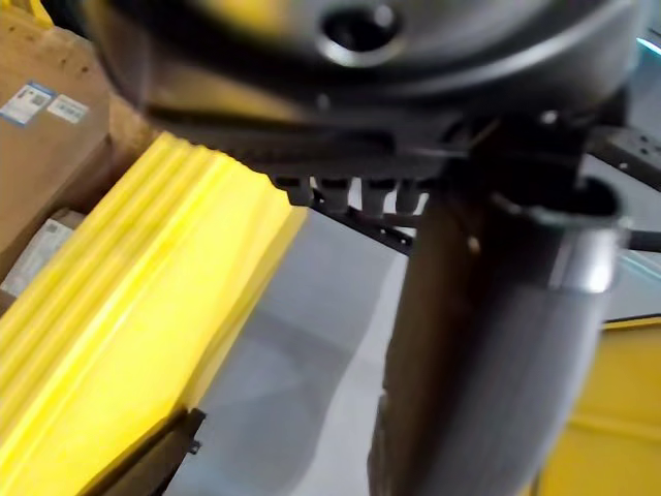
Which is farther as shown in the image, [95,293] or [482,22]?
[95,293]

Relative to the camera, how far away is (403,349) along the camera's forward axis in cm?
6.5

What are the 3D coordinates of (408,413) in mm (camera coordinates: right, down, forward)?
(12, 29, 62)

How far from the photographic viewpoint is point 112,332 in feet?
0.62

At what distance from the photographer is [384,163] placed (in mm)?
58

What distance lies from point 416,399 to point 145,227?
20.6 cm

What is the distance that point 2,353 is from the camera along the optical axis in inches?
6.55

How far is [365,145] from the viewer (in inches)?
2.09

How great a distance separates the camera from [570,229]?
0.136 feet

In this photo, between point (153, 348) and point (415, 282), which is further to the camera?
point (153, 348)

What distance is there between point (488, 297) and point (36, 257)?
48.6 centimetres

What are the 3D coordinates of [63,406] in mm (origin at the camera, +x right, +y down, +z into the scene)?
(-162, 80, 176)

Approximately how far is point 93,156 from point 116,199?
0.30 m

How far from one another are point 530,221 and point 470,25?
0.087 feet

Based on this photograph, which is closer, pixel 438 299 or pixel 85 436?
pixel 438 299

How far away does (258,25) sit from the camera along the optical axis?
0.04 m

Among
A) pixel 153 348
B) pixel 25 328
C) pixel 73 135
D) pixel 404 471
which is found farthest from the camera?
pixel 73 135

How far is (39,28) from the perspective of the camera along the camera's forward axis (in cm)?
44.4

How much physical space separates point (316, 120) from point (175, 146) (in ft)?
0.70

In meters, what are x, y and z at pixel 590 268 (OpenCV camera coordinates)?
(0.033, 0.000, 0.042)

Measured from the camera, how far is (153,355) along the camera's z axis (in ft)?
0.87

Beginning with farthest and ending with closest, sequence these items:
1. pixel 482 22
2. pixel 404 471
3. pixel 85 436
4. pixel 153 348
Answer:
pixel 153 348, pixel 85 436, pixel 404 471, pixel 482 22
